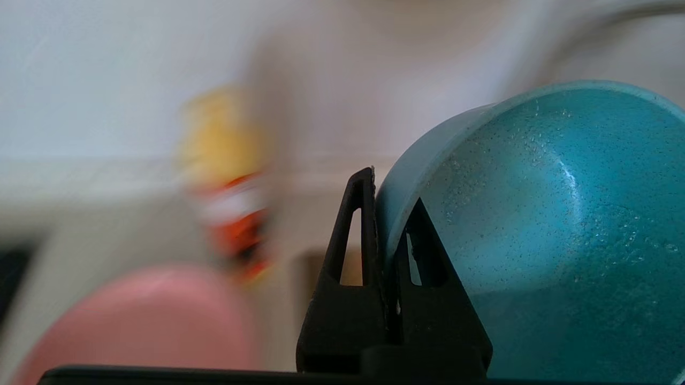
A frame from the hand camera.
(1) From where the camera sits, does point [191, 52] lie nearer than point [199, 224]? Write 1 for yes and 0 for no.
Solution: 1
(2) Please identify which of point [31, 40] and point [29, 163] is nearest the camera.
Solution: point [31, 40]
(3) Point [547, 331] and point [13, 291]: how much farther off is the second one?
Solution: 19.5 cm
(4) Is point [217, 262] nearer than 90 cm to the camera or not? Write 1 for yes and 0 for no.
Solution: 1
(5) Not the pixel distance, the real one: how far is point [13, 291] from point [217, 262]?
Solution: 20.6 cm
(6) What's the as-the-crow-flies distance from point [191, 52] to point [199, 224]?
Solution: 20.0 cm
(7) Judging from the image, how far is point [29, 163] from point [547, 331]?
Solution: 56.6 cm
